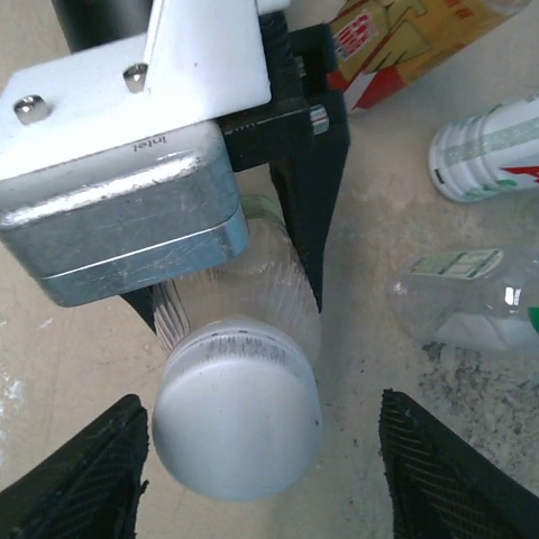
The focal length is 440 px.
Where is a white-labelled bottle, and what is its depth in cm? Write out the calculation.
Pixel: (487, 300)
Opposite edges: (501, 249), (501, 350)
Span in pixels = 350 − 249 = 101 px
True span ≈ 6.2 cm
Depth = focal length × true span ÷ span in pixels = 440 × 6.2 ÷ 101 = 27.0 cm
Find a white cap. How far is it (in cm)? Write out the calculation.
Pixel: (238, 414)
Opposite edges: (217, 322), (251, 499)
Span in pixels = √((251 − 217)² + (499 − 322)²) = 180 px
True span ≈ 4.0 cm
Depth = focal length × true span ÷ span in pixels = 440 × 4.0 ÷ 180 = 9.8 cm
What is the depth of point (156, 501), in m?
0.284
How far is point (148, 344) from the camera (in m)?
0.282
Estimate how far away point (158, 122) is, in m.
0.078
